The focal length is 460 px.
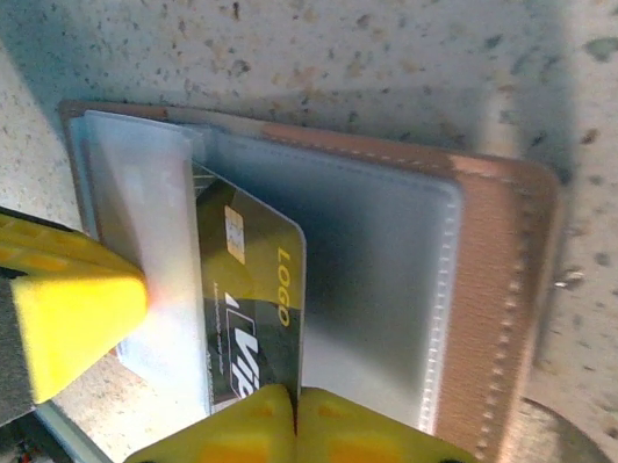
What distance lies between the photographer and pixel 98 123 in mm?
134

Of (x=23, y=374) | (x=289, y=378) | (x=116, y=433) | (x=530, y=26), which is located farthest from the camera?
(x=116, y=433)

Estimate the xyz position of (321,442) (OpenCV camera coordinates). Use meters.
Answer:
(0.002, 0.032, 0.067)

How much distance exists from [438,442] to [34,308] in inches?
3.81

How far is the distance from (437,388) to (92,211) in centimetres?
12.6

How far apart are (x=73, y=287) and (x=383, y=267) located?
8.1cm

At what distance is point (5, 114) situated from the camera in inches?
8.11

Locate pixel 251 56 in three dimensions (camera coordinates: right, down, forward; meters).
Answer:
(-0.013, -0.039, 0.102)

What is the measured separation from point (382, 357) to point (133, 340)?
100 millimetres

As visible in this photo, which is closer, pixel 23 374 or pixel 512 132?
pixel 512 132

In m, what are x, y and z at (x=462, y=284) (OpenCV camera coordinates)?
(0.027, 0.009, 0.080)

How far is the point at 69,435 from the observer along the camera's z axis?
0.32 metres

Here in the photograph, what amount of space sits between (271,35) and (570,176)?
0.06 m

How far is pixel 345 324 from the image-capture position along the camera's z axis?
10.0 centimetres

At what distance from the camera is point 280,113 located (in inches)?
4.00

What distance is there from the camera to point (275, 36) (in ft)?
0.32

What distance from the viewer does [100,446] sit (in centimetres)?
27.0

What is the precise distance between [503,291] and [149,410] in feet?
0.58

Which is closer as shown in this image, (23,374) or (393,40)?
(393,40)

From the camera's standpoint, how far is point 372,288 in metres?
0.09

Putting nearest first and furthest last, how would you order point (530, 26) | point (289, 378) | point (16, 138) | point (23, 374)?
point (530, 26), point (289, 378), point (23, 374), point (16, 138)

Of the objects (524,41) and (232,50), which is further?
(232,50)

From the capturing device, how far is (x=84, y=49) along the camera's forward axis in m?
0.14
